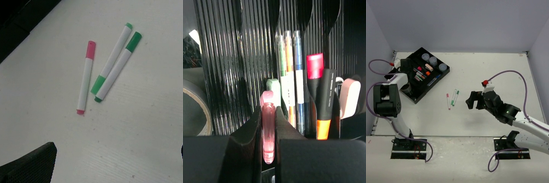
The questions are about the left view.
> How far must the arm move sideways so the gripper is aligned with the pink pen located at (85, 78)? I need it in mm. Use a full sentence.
Taken left-right from the claw, the pink pen located at (85, 78) is located 56 mm to the left.
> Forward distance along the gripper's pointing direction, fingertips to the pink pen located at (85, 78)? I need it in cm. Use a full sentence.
The fingertips would come level with the pink pen located at (85, 78) after a forward move of 18.7 cm.
